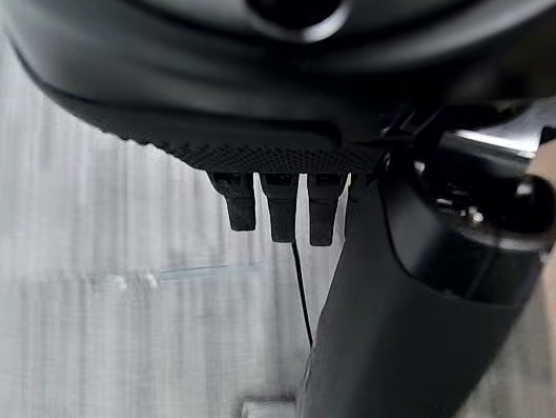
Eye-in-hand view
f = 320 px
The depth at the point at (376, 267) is 0.063 meters.
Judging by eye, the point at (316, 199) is 0.133 meters from the camera.
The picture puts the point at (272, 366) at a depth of 0.562 meters.
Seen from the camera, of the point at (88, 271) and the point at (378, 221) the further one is the point at (88, 271).
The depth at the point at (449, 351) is 0.059 meters.
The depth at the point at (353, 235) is 0.072 meters.
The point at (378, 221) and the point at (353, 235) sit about 0.011 meters from each other.
